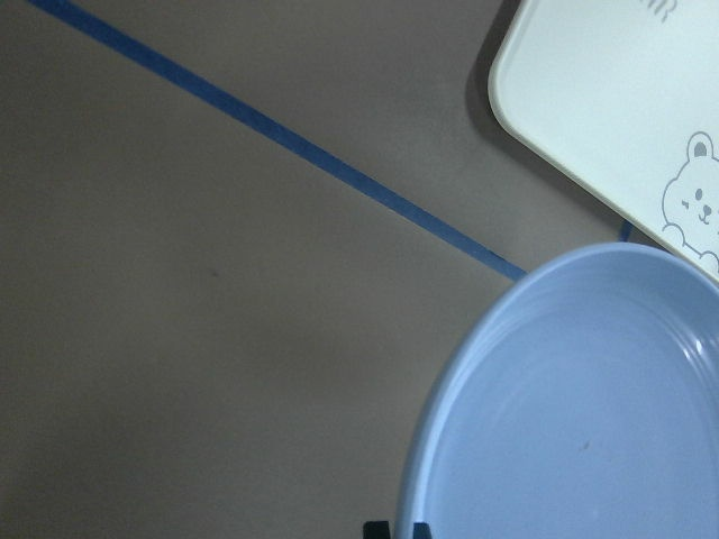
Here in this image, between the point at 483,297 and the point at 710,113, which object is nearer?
the point at 483,297

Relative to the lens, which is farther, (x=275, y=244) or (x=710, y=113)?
(x=710, y=113)

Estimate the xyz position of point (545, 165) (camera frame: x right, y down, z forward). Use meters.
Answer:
(0.124, -0.071, 0.347)

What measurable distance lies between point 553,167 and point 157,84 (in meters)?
0.248

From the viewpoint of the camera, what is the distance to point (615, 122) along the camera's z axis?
0.366 metres

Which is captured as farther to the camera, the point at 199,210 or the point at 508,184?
the point at 508,184

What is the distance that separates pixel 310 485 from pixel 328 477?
0.011m

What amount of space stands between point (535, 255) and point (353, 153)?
0.472 feet

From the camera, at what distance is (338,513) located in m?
0.310

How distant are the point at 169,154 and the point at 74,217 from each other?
54 millimetres

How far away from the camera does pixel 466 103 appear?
32.4 centimetres

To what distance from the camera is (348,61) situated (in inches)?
11.64

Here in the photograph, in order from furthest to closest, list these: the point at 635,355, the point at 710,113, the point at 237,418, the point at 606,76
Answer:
the point at 710,113 > the point at 606,76 > the point at 237,418 > the point at 635,355

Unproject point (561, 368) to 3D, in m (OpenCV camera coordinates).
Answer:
(0.077, 0.037, 0.200)

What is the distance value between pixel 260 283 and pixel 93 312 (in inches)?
3.21

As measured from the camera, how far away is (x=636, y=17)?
37.0cm

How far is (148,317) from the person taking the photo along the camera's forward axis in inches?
10.34

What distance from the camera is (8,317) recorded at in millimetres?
240

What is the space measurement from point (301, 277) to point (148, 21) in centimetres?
14.9

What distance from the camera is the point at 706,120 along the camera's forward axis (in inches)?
15.81

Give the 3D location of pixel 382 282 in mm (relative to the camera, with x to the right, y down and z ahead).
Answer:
(14, 6, 308)

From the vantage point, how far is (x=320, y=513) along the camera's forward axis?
1.004 ft

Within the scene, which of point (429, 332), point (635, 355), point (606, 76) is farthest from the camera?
point (606, 76)
